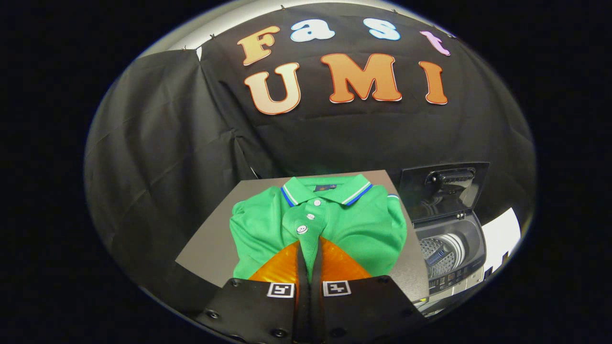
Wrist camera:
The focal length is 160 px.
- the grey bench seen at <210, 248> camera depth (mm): 213
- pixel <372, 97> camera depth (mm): 638
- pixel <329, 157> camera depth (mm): 914
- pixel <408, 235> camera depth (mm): 186
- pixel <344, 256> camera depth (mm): 104
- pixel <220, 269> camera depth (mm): 174
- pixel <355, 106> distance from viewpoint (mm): 691
